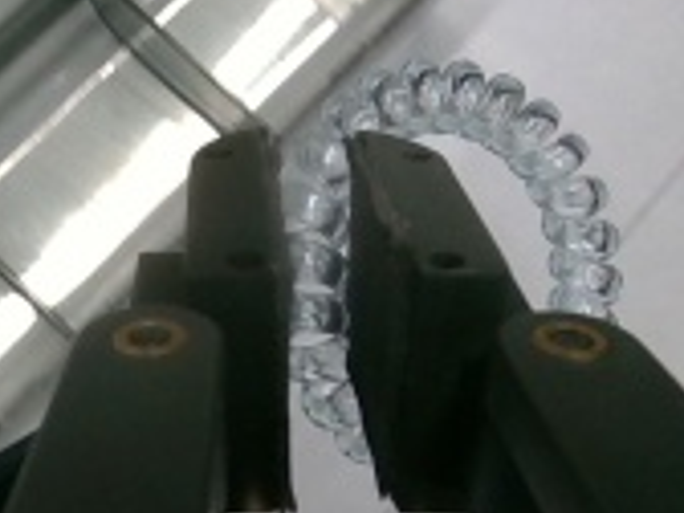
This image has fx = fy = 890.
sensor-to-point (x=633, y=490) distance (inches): 2.5
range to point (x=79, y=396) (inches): 2.8
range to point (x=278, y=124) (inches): 8.4
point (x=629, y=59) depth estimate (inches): 9.2
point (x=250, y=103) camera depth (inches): 8.3
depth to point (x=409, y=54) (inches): 8.7
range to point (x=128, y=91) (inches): 8.2
